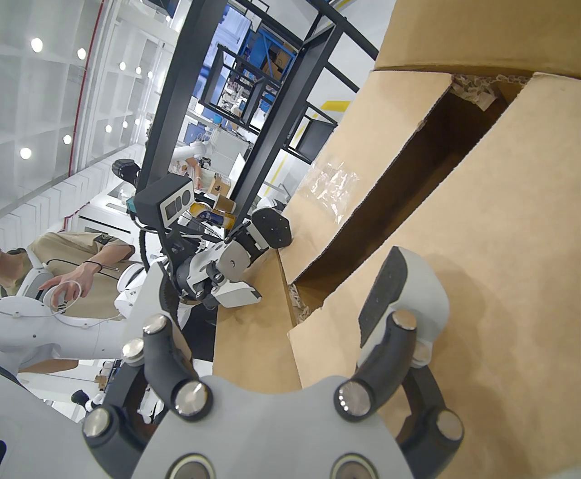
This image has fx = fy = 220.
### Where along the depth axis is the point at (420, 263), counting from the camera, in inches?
Approximately 3.4 in.

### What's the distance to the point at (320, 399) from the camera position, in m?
Approximately 0.056 m.

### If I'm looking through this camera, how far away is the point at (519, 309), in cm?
Approximately 8.0 cm.

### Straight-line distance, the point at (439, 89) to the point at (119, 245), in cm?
Approximately 99.8 cm.

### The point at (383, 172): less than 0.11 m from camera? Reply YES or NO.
NO.

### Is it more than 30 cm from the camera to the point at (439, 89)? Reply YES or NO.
NO.

